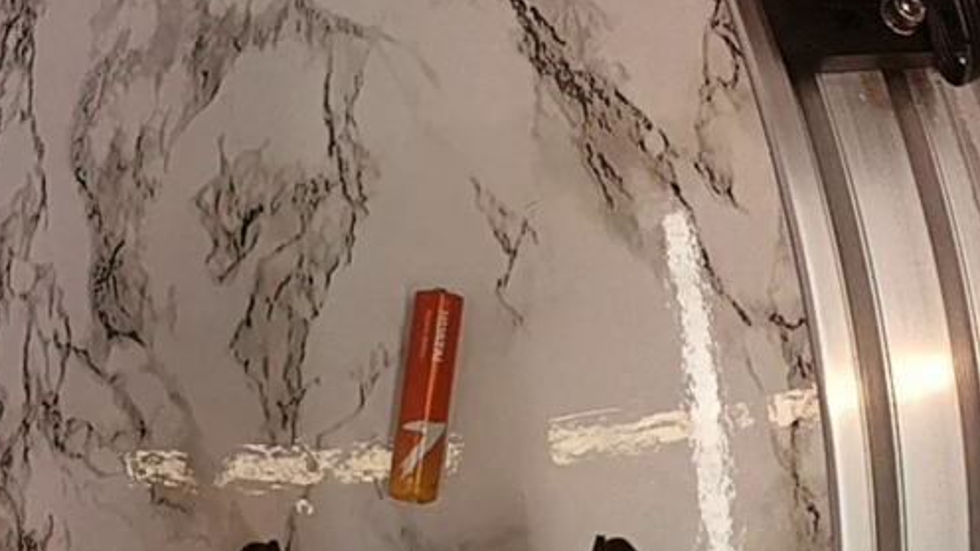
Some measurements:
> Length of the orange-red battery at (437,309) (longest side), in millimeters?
Approx. 43 millimeters.
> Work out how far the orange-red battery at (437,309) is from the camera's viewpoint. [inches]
Approx. 5.2 inches.
